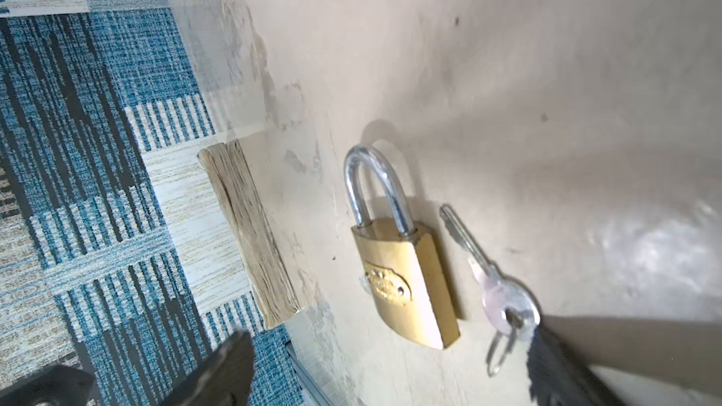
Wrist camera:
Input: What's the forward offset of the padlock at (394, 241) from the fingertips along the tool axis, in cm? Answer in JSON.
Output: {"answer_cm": 3.1}
